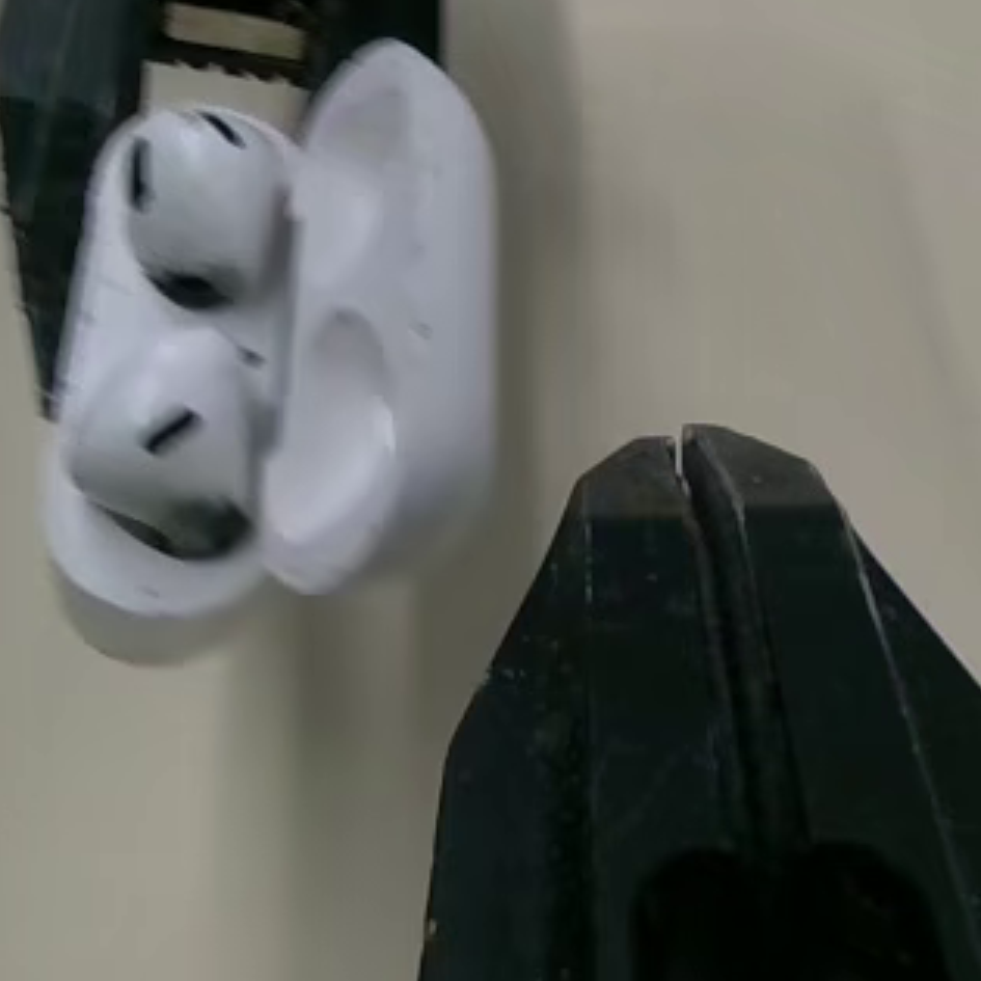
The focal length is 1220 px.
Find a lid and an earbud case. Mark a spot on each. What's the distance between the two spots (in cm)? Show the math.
Lid: at (378, 471), depth ≈ 9.0 cm
Earbud case: at (372, 353), depth ≈ 9.5 cm
Gap across the image ≈ 0.9 cm
Depth gap = 9.5 - 9.0 = 0.5 cm
Distance = √(gap across the image² + depth gap²) = √(0.9² + 0.5²) = 1.0 cm
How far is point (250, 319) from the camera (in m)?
0.10
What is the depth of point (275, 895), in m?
0.18
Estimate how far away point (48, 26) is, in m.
0.14
